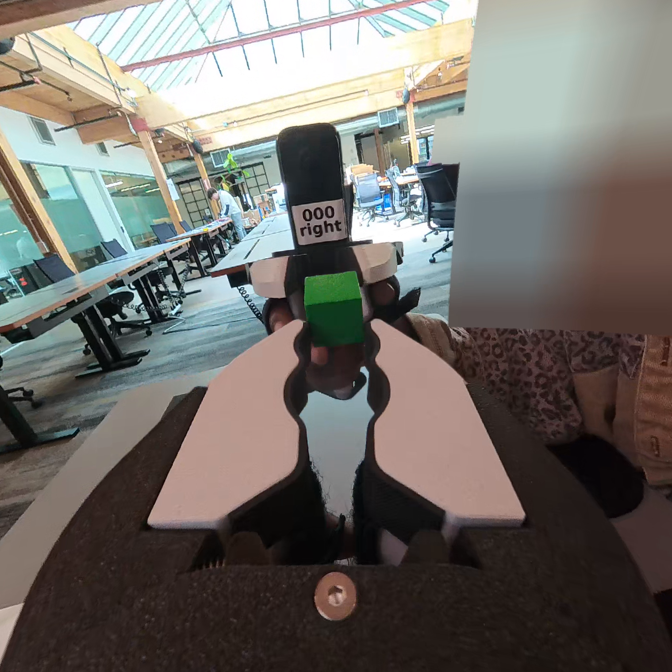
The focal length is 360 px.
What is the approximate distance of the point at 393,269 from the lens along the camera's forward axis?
174 mm

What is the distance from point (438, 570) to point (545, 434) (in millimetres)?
377

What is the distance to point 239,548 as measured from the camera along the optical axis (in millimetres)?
57

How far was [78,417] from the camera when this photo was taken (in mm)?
2407

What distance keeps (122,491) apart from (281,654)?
4.3 cm

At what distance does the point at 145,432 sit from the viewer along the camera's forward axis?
2.127ft

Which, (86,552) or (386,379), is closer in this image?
(86,552)

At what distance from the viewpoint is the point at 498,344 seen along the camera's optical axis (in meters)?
0.364

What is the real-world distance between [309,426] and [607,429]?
1.231 feet

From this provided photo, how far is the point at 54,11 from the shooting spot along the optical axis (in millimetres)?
3316

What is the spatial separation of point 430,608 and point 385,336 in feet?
0.252

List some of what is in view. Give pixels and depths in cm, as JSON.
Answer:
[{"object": "green cube", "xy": [333, 308], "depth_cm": 12.5}]

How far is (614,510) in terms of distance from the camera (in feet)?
1.024

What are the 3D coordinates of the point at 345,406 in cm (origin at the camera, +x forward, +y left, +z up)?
(57.4, -1.6, -11.7)

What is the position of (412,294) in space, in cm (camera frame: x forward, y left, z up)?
(20.8, -4.5, 2.3)

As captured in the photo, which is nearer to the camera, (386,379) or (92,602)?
(92,602)

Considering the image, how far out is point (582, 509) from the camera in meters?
0.063
